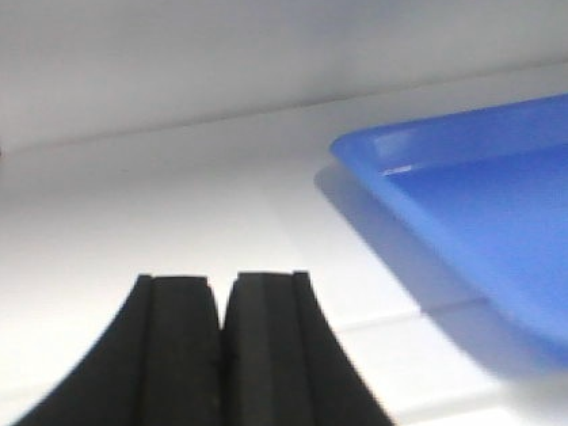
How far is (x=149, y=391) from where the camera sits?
8.5 cm

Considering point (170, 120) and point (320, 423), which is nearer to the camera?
point (320, 423)

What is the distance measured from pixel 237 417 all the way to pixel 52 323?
10.96 inches

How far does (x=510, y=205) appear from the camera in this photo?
0.400m

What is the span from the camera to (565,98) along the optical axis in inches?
19.02

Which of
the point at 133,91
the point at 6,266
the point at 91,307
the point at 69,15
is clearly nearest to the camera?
the point at 91,307

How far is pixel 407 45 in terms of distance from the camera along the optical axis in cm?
64.6

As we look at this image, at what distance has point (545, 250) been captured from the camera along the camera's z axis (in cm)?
35.4

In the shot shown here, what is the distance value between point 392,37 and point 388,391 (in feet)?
1.442

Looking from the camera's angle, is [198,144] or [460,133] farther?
[198,144]

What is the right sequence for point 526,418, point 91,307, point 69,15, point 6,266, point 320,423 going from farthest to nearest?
point 69,15
point 6,266
point 91,307
point 526,418
point 320,423

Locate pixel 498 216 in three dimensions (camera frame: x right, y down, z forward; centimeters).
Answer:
(11.8, 0.1, 39.0)

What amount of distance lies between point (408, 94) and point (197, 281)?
1.825 ft

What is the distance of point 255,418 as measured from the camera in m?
0.079

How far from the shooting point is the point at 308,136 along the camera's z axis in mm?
558

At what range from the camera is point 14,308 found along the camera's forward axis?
1.142ft

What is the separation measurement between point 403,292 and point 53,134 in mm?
385

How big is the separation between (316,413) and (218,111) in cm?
55.9

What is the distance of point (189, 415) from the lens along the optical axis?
0.267 ft

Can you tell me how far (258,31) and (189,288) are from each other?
525 mm

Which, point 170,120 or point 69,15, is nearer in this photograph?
point 69,15

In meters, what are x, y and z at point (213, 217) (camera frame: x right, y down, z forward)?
(-0.045, 0.003, 0.424)

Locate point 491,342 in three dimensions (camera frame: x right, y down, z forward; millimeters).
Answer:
(85, 53, 297)
